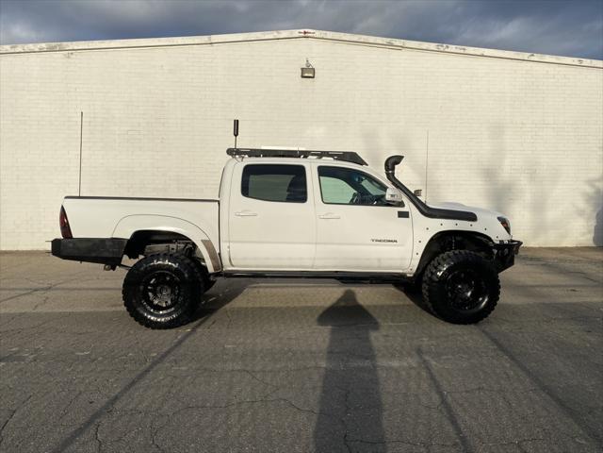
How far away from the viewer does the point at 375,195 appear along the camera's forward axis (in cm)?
561

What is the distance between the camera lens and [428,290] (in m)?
5.45

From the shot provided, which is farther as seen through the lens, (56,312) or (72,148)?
(72,148)

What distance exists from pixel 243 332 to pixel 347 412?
7.04 feet

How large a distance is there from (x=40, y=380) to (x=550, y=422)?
13.3ft

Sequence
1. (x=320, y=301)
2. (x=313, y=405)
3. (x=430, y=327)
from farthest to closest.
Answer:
(x=320, y=301)
(x=430, y=327)
(x=313, y=405)

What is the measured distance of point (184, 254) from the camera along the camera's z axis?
18.3ft

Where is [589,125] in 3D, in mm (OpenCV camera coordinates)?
(8063, -2837, 12539)

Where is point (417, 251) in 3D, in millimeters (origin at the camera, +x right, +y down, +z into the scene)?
(1442, 309, 5547)

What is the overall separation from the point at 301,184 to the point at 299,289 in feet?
8.16

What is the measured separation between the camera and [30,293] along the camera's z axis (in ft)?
23.1

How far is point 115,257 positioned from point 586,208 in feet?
41.9

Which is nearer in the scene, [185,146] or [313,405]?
[313,405]

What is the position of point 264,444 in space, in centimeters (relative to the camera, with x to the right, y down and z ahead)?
(-24, 141, 290)

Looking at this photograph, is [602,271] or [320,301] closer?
[320,301]

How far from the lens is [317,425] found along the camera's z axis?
10.3ft

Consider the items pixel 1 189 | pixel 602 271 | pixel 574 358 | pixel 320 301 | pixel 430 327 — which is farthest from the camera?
pixel 1 189

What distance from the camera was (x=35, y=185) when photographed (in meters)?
11.4

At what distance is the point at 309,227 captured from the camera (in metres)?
5.43

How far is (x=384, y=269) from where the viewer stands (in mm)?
5578

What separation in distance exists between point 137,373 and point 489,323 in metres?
4.17

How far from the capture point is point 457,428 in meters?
3.11

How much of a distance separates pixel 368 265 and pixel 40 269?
7140mm
